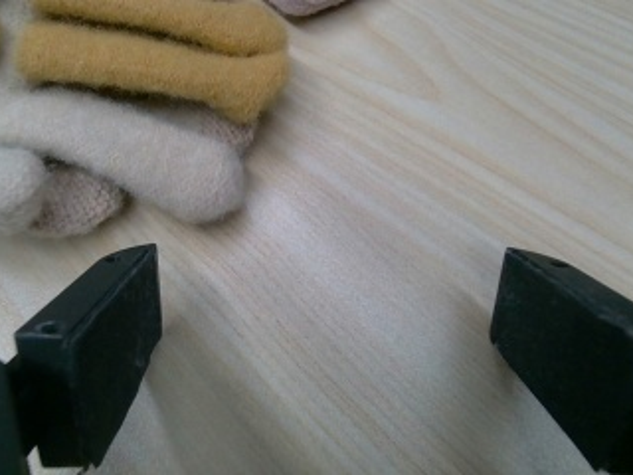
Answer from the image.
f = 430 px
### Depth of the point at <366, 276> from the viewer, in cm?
Approximately 11.1 cm.

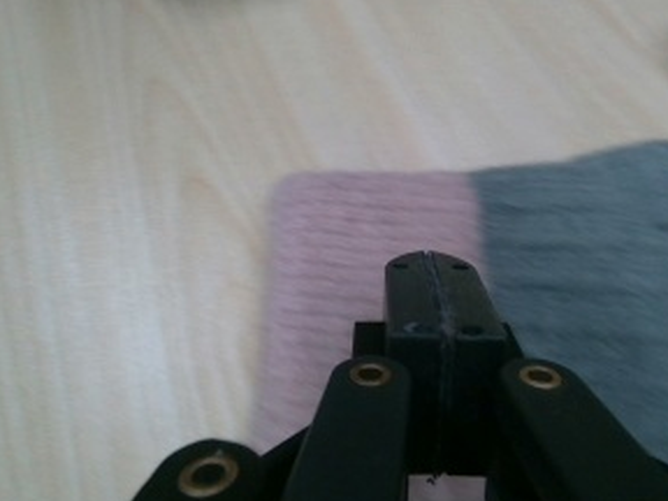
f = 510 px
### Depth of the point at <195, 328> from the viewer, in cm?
Approximately 13.6 cm.

